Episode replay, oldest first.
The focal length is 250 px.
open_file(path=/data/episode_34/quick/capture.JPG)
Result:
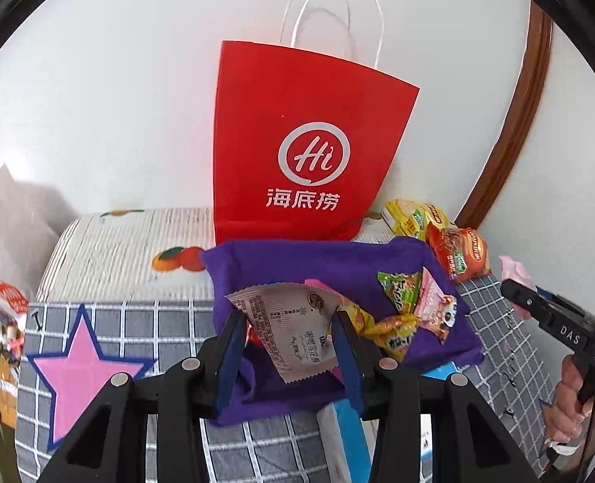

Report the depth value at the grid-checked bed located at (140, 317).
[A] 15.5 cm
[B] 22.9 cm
B

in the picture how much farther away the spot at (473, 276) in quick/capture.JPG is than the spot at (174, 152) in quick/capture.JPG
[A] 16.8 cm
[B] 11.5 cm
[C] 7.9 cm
C

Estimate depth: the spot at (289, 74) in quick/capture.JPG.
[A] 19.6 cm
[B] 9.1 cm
A

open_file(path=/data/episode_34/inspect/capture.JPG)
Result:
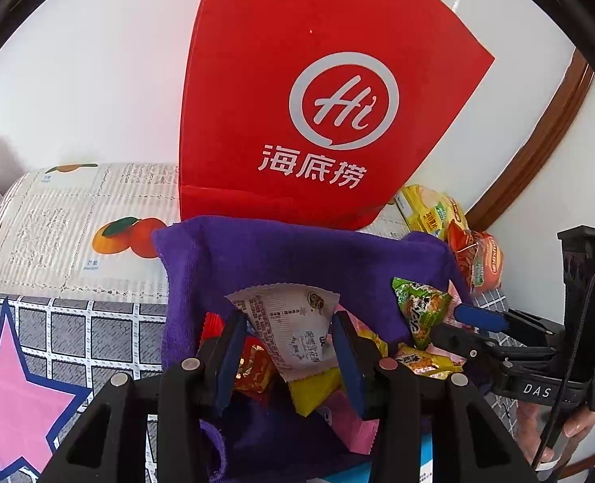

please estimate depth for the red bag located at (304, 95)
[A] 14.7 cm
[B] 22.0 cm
A

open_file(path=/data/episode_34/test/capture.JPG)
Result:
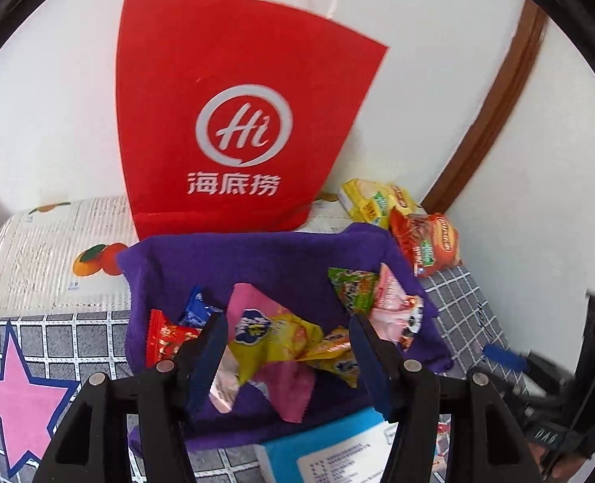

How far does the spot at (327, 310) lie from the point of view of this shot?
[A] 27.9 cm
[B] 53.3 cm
A

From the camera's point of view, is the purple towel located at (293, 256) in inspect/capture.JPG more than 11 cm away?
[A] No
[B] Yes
B

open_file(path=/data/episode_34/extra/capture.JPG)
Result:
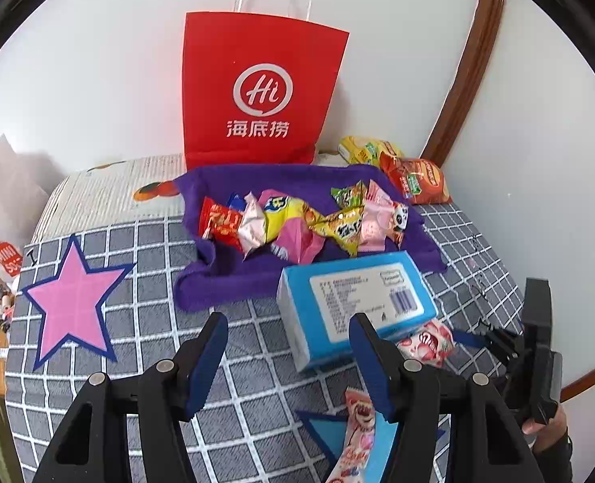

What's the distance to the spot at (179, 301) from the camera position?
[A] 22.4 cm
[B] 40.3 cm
A

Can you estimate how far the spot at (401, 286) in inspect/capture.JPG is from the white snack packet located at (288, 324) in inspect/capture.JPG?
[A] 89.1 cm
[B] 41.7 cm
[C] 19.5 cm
C

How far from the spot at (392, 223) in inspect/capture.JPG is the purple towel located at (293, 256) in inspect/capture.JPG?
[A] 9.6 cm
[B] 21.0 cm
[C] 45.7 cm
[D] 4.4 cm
B

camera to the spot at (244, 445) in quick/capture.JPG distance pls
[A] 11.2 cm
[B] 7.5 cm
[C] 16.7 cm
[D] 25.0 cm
C

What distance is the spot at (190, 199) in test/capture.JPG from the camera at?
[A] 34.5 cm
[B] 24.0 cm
B

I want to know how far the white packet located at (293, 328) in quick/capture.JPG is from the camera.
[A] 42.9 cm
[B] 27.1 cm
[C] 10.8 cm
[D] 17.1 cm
C

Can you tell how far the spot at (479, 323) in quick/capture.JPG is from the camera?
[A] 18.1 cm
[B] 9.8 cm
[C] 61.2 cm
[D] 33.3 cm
D

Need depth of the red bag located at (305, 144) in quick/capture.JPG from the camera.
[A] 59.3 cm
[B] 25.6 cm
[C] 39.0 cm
B

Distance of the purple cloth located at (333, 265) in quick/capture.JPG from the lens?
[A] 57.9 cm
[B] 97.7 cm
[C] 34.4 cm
C

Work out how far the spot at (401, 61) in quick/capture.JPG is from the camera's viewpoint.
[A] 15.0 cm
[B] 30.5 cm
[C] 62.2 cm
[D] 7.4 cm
B

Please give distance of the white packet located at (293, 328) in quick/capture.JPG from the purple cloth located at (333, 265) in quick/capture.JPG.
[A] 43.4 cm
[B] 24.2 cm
B

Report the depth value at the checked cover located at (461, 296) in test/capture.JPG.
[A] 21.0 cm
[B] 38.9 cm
B

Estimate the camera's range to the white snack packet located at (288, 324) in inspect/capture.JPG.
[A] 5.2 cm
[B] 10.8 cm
B

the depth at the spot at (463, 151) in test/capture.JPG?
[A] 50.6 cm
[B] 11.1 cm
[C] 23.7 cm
A

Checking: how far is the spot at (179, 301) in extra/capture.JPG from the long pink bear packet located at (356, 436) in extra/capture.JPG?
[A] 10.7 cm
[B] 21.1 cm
B

